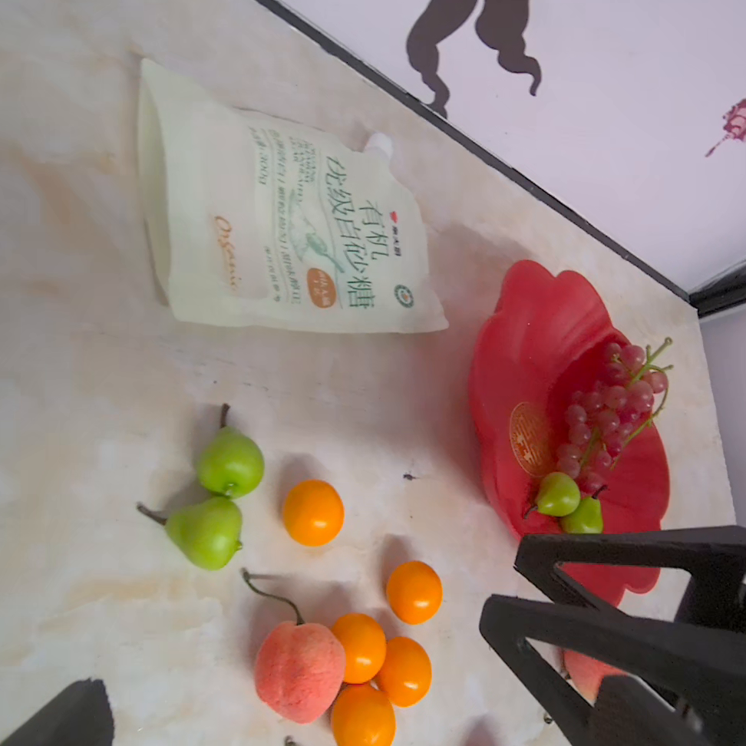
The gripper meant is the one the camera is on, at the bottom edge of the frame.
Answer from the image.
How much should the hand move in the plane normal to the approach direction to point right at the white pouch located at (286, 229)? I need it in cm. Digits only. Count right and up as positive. (-3.3, 4.2)
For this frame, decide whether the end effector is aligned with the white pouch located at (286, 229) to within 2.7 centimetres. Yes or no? No
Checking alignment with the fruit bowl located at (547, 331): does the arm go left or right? right
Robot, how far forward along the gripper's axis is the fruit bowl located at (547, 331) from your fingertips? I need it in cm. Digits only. 36.9
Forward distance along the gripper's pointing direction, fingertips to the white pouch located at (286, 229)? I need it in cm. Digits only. 26.8
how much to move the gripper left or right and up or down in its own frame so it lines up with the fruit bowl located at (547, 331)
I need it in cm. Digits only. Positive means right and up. (18.0, -5.2)
